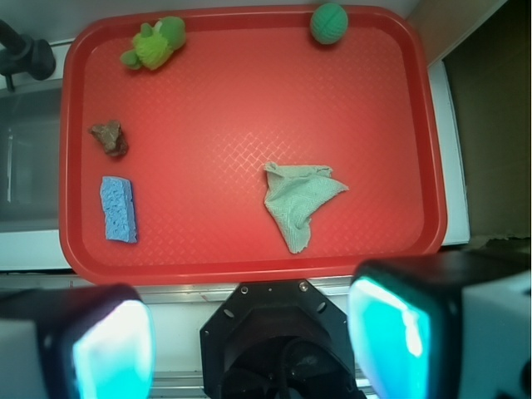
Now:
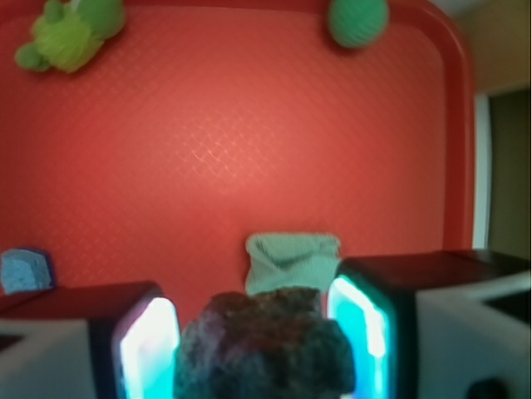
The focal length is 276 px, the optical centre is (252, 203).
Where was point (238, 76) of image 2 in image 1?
[255, 67]
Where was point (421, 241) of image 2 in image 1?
[401, 173]
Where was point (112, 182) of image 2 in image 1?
[176, 136]
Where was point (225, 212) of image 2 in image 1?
[250, 152]
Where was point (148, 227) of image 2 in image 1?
[198, 164]
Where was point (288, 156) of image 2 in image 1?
[292, 114]
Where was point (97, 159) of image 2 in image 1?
[167, 121]
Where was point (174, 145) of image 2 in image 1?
[216, 111]
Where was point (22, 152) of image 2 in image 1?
[119, 119]
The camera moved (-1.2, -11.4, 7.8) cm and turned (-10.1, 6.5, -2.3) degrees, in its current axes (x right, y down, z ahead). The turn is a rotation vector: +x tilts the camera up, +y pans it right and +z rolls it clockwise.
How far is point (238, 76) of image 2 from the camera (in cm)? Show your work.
In image 1: (255, 67)
Lens distortion: small
Corrected for the turn = (255, 67) rotated by (10.1, -6.5, 2.3) degrees = (229, -1)
Shift in y = -1 - 76 = -77 px
Pixels from centre = -1 - 203 = -204 px
Depth = (focal length * move down - pixels from centre * move ahead) / shift = (276 * (-11.4) - (-204) * 7.8) / (-77) = (-3146.4 - (-1591.2)) / (-77) = -1555.2 / (-77) = 20.2 cm
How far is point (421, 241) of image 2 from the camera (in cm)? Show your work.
In image 1: (401, 173)
Lens distortion: too large to triangulate
Estimated depth ~ 23.1 cm
